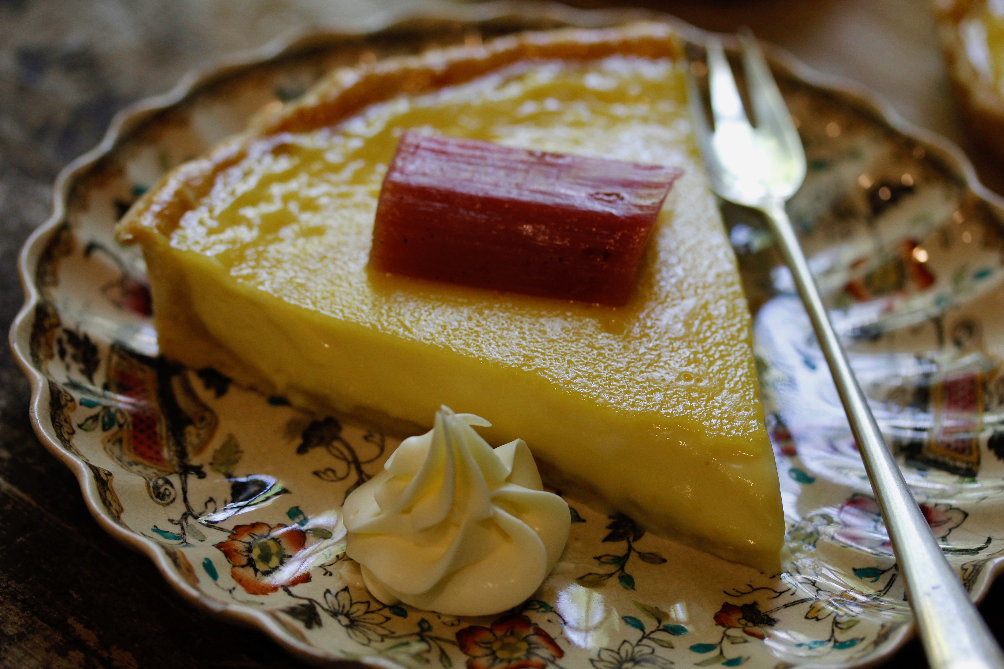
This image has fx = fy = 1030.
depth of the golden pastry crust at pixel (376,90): 21.1 centimetres.
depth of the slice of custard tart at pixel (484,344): 16.9 centimetres.
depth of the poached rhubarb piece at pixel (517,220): 17.4 centimetres.
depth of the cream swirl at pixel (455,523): 15.2 centimetres.
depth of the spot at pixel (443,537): 15.1 centimetres.
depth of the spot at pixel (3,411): 17.4 centimetres.
